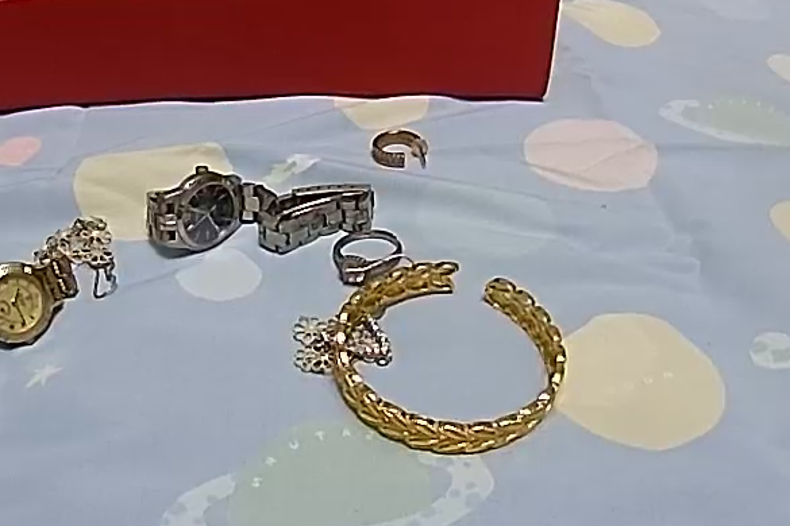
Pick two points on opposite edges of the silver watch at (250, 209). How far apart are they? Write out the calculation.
Physical size ≈ 6.6 cm
Opposite edges: (147, 209), (373, 209)
Size in the image = 373 - 147 = 226 px
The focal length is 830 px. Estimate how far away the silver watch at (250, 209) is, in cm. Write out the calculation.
Distance from the camera = focal length · physical size / size in the image = 830 · 6.6 / 226 = 24.2 cm
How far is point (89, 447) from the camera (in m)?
0.194
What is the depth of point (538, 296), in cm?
22.7
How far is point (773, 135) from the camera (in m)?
0.286
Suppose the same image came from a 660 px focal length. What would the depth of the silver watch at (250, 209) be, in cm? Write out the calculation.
Distance from the camera = focal length · physical size / size in the image = 660 · 6.6 / 226 = 19.3 cm
